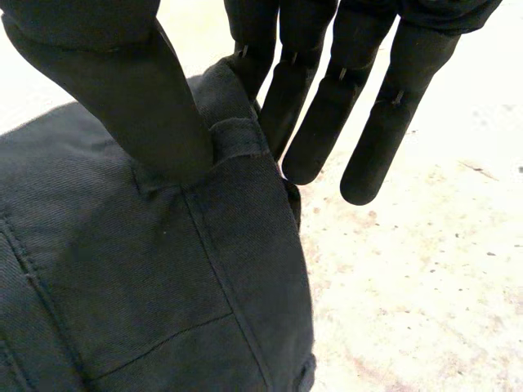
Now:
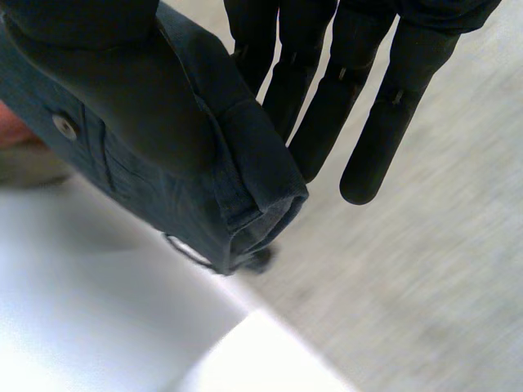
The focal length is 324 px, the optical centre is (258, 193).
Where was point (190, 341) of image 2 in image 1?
out of view
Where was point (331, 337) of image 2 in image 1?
out of view
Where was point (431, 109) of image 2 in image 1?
[374, 200]
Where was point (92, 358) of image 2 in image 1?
out of view
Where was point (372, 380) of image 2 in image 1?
out of view
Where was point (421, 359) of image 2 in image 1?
out of view
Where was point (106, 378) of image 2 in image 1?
out of view
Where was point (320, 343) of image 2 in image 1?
out of view
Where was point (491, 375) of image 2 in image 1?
out of view
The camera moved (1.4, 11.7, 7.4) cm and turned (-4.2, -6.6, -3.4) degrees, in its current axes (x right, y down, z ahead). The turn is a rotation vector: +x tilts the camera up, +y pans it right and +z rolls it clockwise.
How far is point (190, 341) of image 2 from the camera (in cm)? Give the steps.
In image 1: out of view, so can't triangulate
Estimated depth ≈ 37.6 cm
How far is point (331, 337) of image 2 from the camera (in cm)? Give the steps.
In image 1: out of view, so can't triangulate
Estimated depth ≈ 53.9 cm
